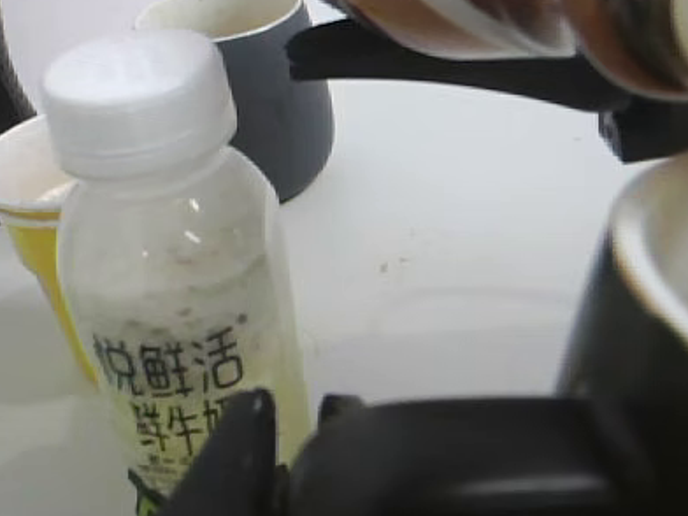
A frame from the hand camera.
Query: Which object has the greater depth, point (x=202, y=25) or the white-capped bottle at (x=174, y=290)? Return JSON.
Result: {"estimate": "point (x=202, y=25)"}
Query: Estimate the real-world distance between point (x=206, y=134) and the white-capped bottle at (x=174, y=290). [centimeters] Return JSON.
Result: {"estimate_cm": 3.4}
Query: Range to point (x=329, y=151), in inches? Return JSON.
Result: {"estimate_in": 16.5}
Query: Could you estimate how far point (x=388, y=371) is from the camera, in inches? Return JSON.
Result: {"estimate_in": 11.9}
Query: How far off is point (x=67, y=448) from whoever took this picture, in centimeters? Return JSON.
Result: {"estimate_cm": 28.3}
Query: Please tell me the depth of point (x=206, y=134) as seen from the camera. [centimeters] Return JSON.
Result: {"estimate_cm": 17.9}
